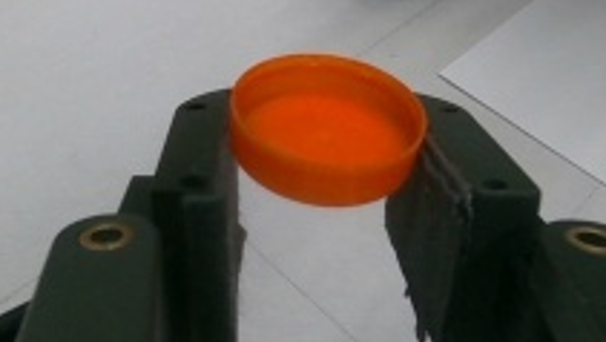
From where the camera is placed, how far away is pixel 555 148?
0.208 meters

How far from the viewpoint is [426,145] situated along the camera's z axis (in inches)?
3.98

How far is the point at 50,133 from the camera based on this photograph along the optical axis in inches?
7.66

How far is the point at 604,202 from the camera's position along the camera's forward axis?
19.6cm

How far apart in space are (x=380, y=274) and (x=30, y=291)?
0.095 meters

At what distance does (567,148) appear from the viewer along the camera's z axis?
209 mm

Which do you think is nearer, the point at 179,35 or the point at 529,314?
the point at 529,314

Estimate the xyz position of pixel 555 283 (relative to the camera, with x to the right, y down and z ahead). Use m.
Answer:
(0.030, 0.013, 0.075)

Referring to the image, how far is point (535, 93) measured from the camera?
0.736 feet

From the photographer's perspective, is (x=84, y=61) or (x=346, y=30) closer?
(x=84, y=61)

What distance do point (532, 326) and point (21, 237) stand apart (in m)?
0.141

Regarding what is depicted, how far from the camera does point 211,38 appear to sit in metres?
0.229

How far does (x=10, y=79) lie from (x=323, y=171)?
156mm

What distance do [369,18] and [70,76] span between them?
113 millimetres

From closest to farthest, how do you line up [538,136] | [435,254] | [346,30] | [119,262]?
[119,262], [435,254], [538,136], [346,30]

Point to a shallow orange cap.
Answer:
(325, 127)

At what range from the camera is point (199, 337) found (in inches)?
3.35

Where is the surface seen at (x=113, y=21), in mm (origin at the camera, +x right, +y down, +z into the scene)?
(-71, -55, 231)
